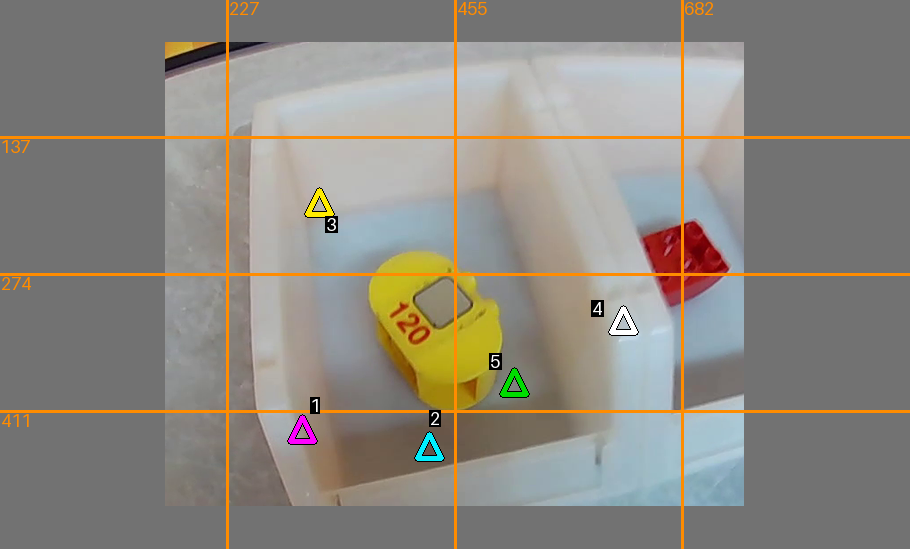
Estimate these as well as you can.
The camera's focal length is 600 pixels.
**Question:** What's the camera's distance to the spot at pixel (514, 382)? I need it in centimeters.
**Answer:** The depth at the spot at pixel (514, 382) is 25.2 centimeters.

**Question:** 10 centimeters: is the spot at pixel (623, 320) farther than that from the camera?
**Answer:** yes

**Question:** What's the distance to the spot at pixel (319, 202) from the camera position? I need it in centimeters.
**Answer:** The distance from the camera to the spot at pixel (319, 202) is 29.0 centimeters.

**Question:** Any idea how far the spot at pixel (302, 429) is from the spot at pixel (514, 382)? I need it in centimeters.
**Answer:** The spot at pixel (514, 382) lies at a distance from the spot at pixel (302, 429) of about 10.3 centimeters.

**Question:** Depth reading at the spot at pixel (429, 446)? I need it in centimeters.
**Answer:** From where the picture was taken, the spot at pixel (429, 446) is about 23.7 centimeters away.

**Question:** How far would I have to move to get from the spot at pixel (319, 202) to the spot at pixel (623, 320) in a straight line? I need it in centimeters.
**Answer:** The vector from the spot at pixel (319, 202) to the spot at pixel (623, 320) has a length of 16.9 centimeters.

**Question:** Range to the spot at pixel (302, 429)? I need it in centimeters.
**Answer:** From the viewpoint of this photo, the spot at pixel (302, 429) is 18.0 centimeters away.

